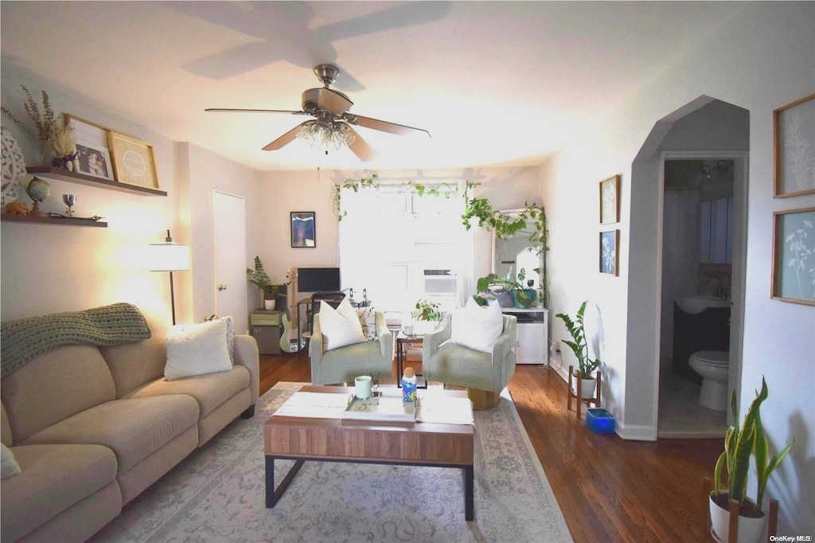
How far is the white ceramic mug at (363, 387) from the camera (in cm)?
246.7
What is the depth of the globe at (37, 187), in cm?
233.6
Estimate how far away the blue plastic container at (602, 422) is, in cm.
288.3
